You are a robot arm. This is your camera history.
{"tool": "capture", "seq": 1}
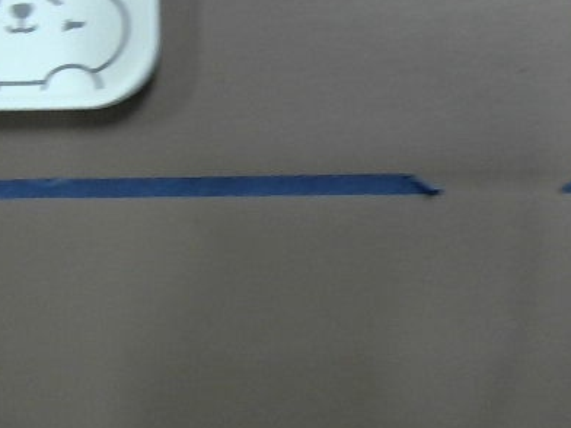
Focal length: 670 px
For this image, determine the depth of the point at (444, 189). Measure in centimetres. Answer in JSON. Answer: {"value_cm": 31.9}
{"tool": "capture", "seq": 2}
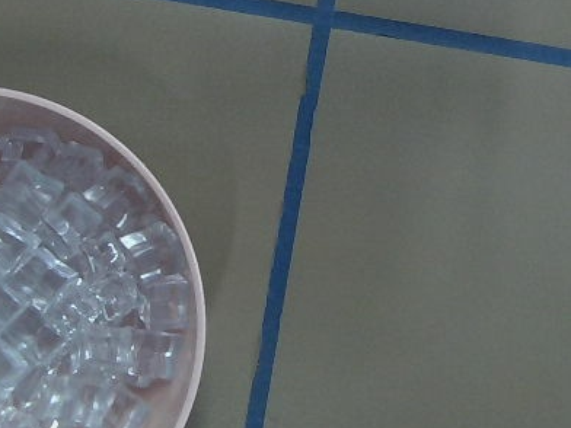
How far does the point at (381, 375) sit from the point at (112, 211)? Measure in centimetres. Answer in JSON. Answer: {"value_cm": 17.6}
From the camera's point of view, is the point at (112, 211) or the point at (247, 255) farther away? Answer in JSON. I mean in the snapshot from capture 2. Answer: {"value": "point at (247, 255)"}
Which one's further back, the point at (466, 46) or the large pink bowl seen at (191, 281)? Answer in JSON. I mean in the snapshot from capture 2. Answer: {"value": "point at (466, 46)"}
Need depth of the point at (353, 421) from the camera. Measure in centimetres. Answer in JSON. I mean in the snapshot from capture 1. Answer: {"value_cm": 32.3}
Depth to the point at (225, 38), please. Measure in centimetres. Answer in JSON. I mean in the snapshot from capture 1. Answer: {"value_cm": 33.1}
